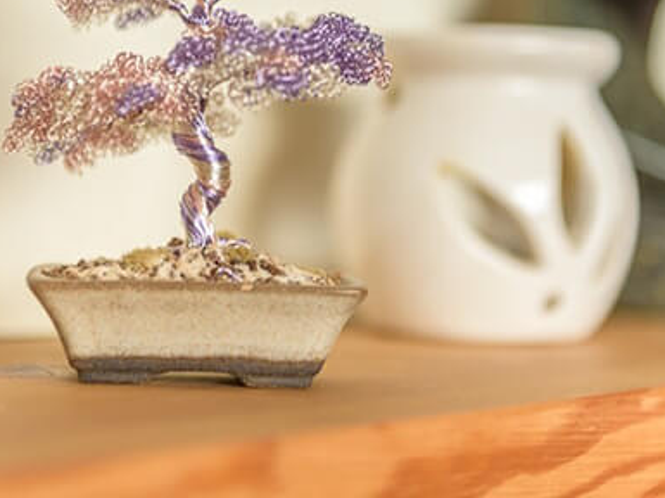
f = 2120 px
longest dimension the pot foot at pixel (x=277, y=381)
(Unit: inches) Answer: 0.7 inches.
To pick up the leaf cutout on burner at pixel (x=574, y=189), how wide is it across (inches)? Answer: 0.4 inches.
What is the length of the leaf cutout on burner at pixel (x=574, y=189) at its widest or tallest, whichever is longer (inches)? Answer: 1.4 inches.
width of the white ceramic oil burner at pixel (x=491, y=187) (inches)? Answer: 3.5 inches.
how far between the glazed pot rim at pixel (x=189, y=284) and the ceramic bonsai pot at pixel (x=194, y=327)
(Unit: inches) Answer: 0.4 inches.
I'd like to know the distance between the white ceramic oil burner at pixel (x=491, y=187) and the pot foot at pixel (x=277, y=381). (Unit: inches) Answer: 6.1 inches.
